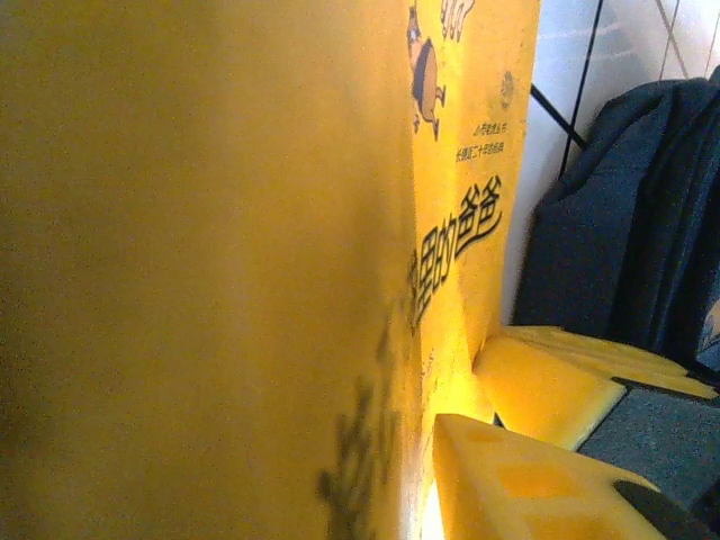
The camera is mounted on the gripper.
Question: What's the range from the camera to pixel (548,491)?
1: 4 centimeters
2: 7 centimeters
3: 12 centimeters
4: 2 centimeters
Answer: 2

Question: From the camera's viewpoint, is pixel (564,451) closer in than pixel (569,57)?
1: No
2: Yes
Answer: 2

Question: Not the pixel distance, the real one: how far is pixel (459,357) from pixel (569,57)?
1: 46 centimeters
2: 7 centimeters
3: 13 centimeters
4: 25 centimeters
Answer: 3

Question: pixel (692,487) or pixel (631,162) nearer to camera
1: pixel (631,162)
2: pixel (692,487)
Answer: 2

